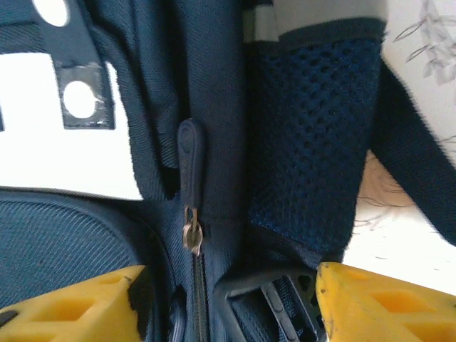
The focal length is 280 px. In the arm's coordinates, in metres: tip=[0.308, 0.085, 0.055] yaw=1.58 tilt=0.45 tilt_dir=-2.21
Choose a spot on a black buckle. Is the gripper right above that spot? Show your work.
Black buckle: at (278, 303)
Spot straight below the gripper: (235, 273)
Gap right in the picture ~ 0.013 m
Gap up in the picture ~ -0.011 m
Picture right, in the arm's axes = (cos(yaw), sin(yaw)) = (cos(1.58), sin(1.58)) = (-0.009, 1.000)
Picture up, in the arm's axes = (-sin(yaw), cos(yaw)) = (-1.000, -0.009)
Move = gap right * picture right + gap up * picture up = 0.013 * (-0.009, 1.000) + (-0.011) * (-1.000, -0.009) = (0.011, 0.013) m
Target = tip + move = (0.308, 0.085) + (0.011, 0.013) = (0.319, 0.098) m
Length of the move = sqrt(0.011**2 + 0.013**2) = 0.017 m
Lined up (within 0.02 m)? 0.017 < 0.02, so yes
